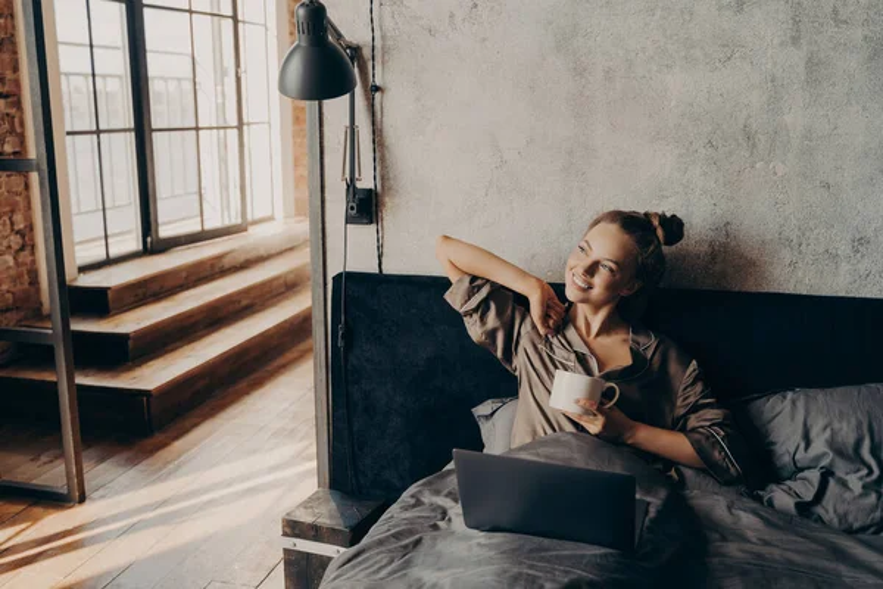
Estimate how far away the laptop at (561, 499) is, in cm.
142.2
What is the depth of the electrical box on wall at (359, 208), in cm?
227.1
